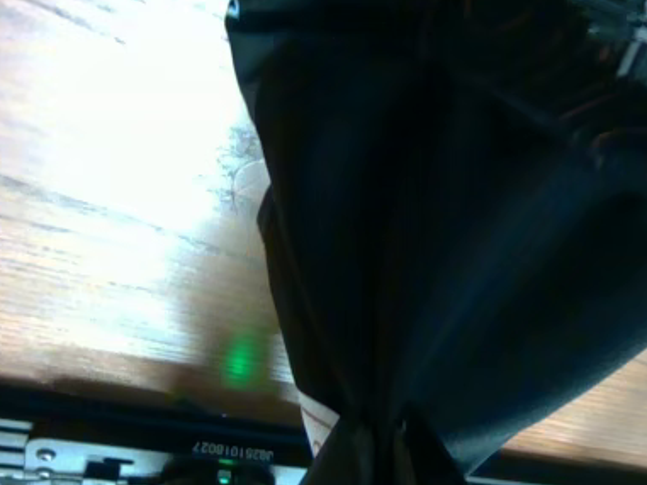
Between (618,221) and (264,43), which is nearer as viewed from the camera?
(264,43)

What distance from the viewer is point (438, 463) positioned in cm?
6.8

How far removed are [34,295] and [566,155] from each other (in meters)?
0.234

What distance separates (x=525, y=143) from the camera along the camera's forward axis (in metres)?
0.193

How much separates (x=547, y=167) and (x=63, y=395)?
270 mm

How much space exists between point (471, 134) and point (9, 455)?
0.937 feet

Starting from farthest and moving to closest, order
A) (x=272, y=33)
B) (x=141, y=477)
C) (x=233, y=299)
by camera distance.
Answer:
(x=141, y=477) > (x=233, y=299) > (x=272, y=33)

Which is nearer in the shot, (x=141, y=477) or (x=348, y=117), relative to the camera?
(x=348, y=117)

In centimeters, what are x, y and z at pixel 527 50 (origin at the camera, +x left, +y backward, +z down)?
(-6.9, -17.9, -6.5)

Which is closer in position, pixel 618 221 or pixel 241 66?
pixel 241 66

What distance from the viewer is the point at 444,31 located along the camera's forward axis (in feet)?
0.576

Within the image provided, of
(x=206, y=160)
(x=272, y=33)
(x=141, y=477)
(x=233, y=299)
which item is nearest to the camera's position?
(x=272, y=33)

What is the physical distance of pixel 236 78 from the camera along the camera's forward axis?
188 millimetres

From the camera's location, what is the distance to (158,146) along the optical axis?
210 mm

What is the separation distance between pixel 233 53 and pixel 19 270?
14.1cm

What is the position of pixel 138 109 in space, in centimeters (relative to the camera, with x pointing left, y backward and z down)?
(6.4, -20.0, -4.7)

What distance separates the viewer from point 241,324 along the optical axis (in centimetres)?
27.7

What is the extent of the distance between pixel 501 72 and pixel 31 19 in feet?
0.496

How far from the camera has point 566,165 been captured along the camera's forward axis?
0.199 metres

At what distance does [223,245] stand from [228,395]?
0.113 m

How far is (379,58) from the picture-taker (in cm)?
17.8

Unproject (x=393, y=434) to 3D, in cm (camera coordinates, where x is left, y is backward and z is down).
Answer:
(-1.0, -8.1, 2.8)

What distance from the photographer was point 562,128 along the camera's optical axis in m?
0.194
